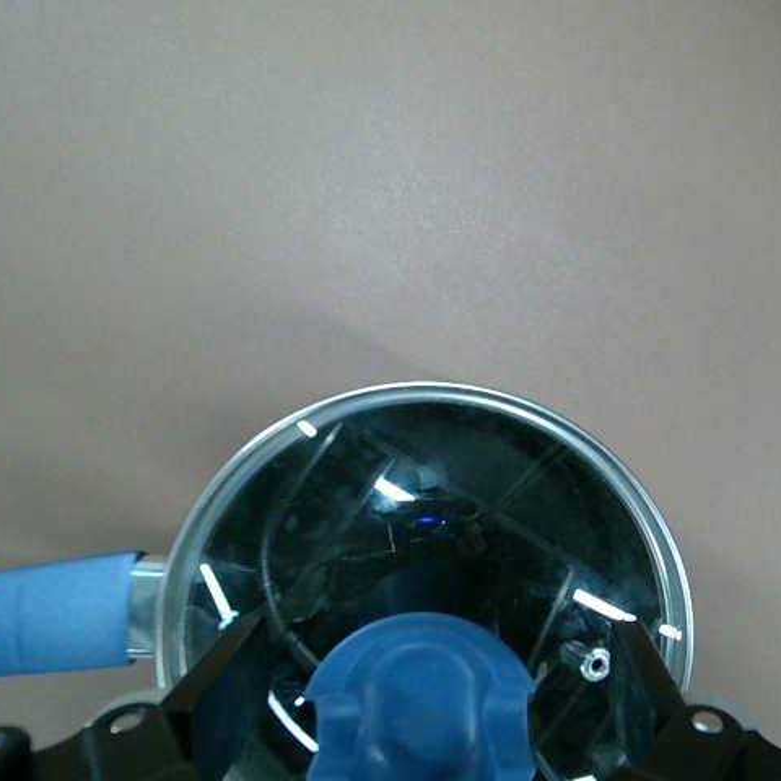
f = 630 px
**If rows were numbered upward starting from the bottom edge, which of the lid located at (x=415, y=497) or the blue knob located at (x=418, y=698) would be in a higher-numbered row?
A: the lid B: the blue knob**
A: the lid

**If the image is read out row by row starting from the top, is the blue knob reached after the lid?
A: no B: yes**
B: yes

